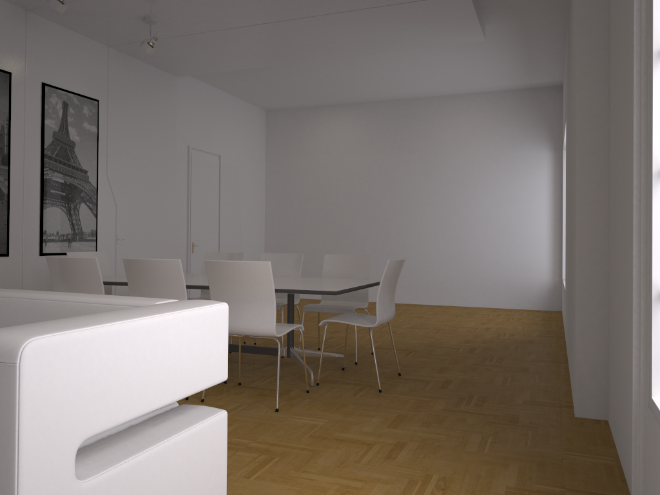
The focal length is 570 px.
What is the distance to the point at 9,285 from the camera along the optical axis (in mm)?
5520

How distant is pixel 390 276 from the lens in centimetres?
413

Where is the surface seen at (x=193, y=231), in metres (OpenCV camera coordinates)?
(-2.05, -0.07, 8.58)

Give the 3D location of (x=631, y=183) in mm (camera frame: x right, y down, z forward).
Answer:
(1277, -221, 2421)

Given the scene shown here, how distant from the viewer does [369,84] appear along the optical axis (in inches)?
349

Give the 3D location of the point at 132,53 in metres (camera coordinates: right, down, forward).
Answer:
(-2.41, -2.22, 6.96)

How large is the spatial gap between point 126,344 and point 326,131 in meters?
9.15

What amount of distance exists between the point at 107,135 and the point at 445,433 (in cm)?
535

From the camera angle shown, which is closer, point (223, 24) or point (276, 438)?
point (276, 438)

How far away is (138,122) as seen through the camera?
7231 millimetres

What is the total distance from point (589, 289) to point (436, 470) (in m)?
1.54

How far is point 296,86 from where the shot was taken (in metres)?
9.07

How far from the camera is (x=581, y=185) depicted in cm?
347

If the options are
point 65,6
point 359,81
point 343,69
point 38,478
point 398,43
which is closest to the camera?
point 38,478

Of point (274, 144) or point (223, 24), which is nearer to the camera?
point (223, 24)

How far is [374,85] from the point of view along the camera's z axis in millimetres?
8951

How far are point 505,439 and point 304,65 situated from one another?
20.2 ft

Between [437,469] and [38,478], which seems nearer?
[38,478]

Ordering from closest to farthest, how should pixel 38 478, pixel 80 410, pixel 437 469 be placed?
pixel 38 478, pixel 80 410, pixel 437 469

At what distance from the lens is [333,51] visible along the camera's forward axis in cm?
683

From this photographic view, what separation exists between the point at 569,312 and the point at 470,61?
13.8ft

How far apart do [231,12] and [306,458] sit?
4498mm

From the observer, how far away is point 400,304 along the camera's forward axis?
31.5ft
